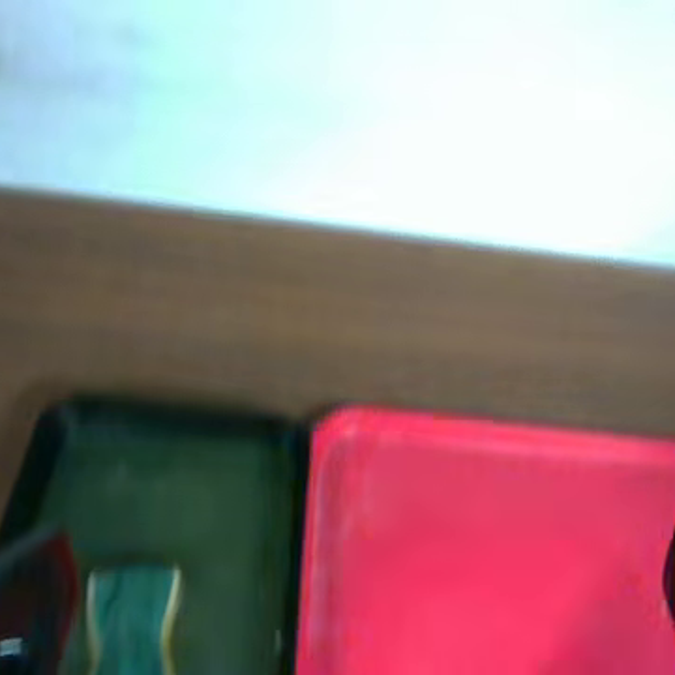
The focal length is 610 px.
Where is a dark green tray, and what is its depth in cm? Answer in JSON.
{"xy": [167, 484], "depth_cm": 43.8}
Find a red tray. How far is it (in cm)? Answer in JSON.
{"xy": [492, 525], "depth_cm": 47.5}
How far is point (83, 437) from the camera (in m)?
0.445
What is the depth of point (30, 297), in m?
0.510
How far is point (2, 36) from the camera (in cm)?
46.1
